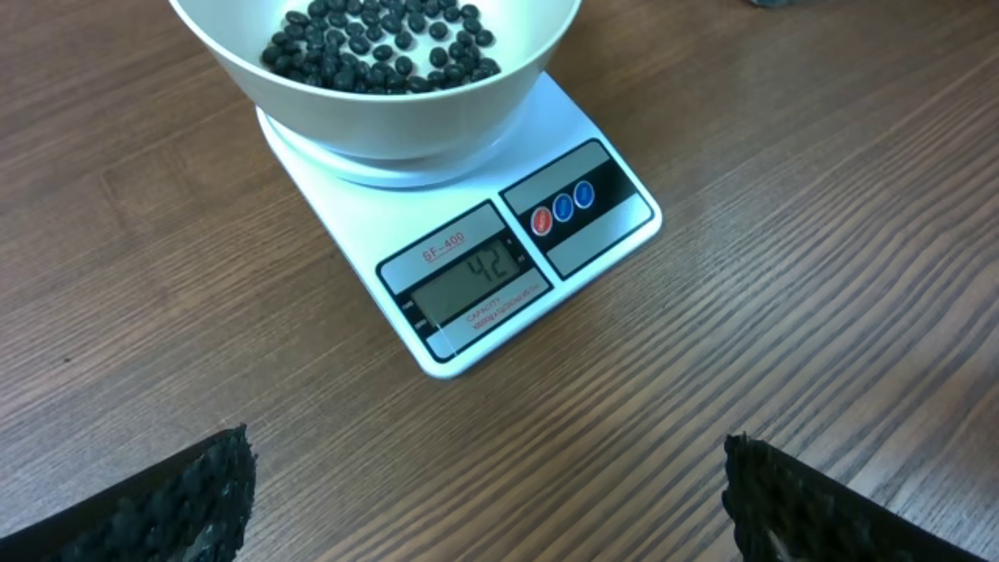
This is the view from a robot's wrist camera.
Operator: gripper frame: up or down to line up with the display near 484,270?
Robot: For pointing at the display near 484,270, the required vertical shift in the end effector's frame is down.
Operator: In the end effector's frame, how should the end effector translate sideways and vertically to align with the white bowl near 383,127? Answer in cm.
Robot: In the gripper frame, pointing the fingers straight at the white bowl near 383,127 calls for a shift of 4.3 centimeters left and 4.1 centimeters up.
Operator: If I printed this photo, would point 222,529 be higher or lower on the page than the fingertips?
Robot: In the photo, point 222,529 appears lower than the fingertips.
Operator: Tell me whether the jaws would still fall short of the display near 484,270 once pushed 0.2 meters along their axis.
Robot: no
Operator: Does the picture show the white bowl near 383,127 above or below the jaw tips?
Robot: The white bowl near 383,127 appears above the jaw tips in the picture.
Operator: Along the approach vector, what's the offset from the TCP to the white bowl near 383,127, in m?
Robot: 0.122 meters forward.
